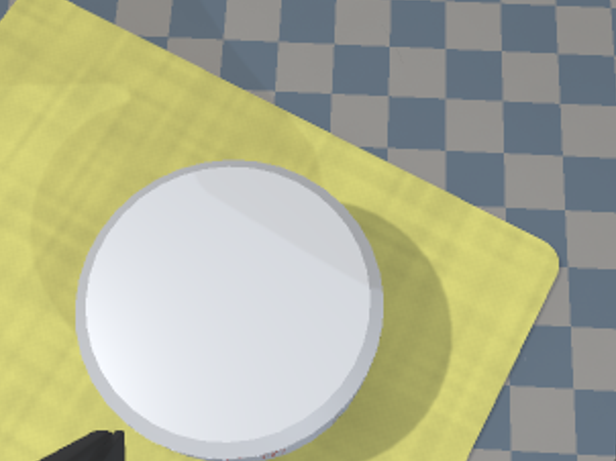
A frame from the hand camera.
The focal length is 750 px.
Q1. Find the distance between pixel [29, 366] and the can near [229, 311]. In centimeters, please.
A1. Around 7.5 centimetres.

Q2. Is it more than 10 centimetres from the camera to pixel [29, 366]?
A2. yes

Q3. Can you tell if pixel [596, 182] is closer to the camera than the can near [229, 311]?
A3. no

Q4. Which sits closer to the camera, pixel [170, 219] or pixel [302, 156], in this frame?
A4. Pixel [170, 219] is nearer the lens.

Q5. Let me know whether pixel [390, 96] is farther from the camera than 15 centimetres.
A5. yes

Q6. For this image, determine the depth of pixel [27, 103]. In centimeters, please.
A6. About 26.1 centimetres.

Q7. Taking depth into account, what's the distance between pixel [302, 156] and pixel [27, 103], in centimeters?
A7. It comes to 9.7 centimetres.

